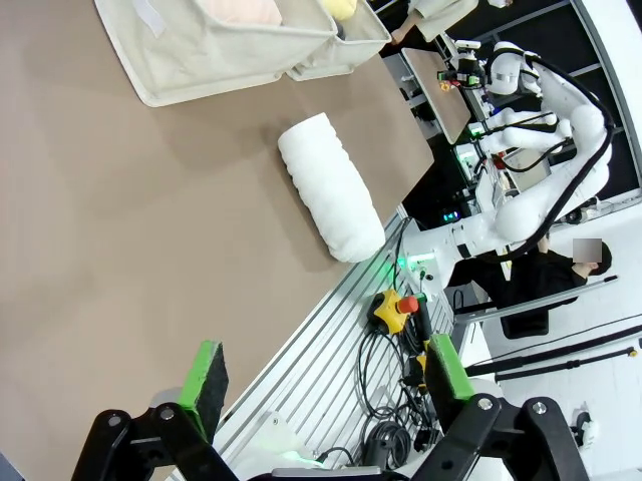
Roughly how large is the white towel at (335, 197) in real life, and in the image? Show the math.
Physical span ≈ 20.8 cm
Endpoints: (297, 124), (368, 258)
Apparent span = sqrt((368 - 297)^2 + (258 - 124)^2) = 152 px
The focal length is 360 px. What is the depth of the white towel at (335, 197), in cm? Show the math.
Distance = focal length * physical span / apparent span = 360 * 20.8 / 152 = 49.3 cm
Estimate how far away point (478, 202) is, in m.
2.026
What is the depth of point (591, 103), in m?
0.701
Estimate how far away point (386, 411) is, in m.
0.765
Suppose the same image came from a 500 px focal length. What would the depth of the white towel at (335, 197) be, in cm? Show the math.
Distance = focal length * physical span / apparent span = 500 * 20.8 / 152 = 68.4 cm
